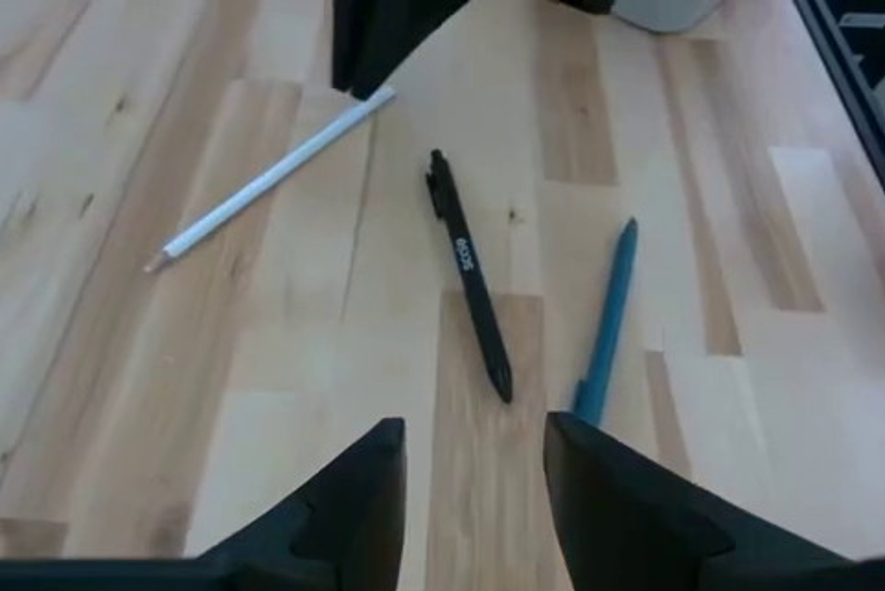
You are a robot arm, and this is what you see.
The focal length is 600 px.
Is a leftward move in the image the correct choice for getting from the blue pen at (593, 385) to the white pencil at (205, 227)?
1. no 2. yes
2
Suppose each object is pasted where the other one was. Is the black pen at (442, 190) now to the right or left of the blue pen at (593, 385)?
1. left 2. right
2
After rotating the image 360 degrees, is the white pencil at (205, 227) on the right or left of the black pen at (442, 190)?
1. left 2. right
1
